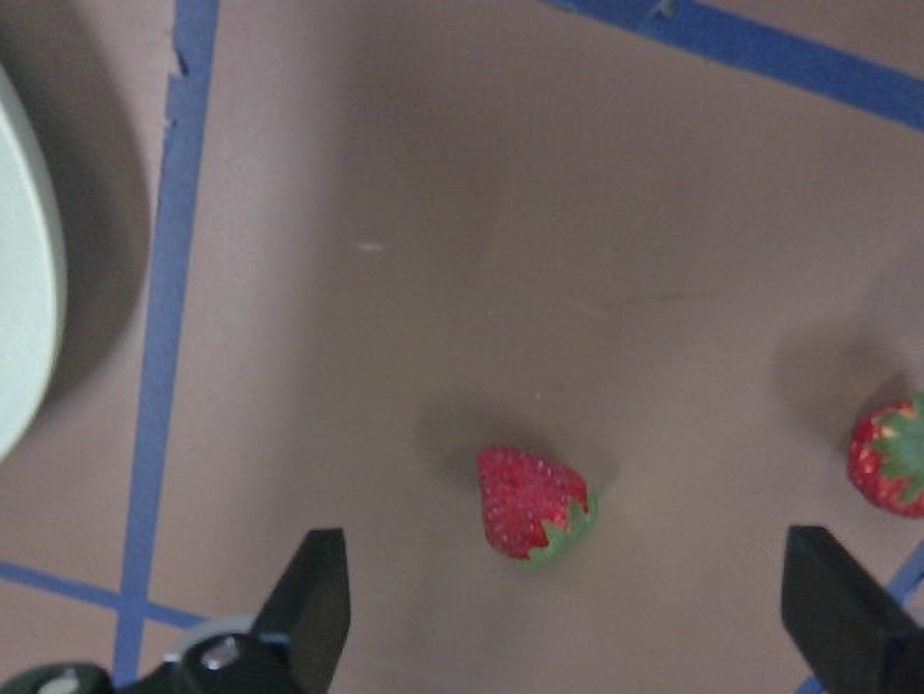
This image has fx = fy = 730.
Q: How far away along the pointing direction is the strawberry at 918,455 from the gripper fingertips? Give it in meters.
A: 0.025 m.
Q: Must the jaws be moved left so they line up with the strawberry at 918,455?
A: No.
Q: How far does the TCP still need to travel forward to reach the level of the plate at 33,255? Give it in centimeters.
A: 2.8 cm.
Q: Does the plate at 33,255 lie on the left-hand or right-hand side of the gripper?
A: Left.
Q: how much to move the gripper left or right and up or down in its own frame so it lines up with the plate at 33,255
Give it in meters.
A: Left: 0.128 m; up: 0.062 m.
